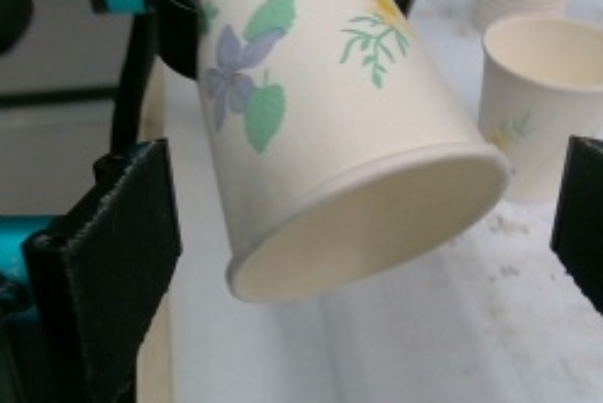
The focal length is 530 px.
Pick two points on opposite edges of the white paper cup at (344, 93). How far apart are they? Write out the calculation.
Real span ≈ 5.1 cm
Endpoints: (203, 114), (440, 79)
Apparent span = sqrt((440 - 203)^2 + (114 - 79)^2) = 240 px
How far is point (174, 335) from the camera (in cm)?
23.6
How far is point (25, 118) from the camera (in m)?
1.398
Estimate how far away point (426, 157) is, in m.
0.097
